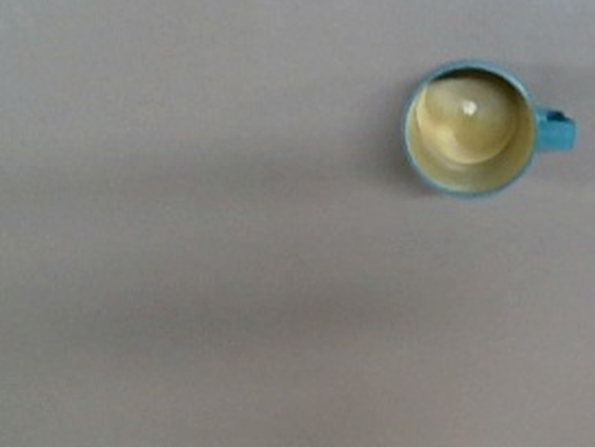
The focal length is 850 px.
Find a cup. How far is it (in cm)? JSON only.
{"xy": [476, 131], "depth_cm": 59.3}
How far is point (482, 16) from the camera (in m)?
0.58
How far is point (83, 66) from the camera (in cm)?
59.8
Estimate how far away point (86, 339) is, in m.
0.66
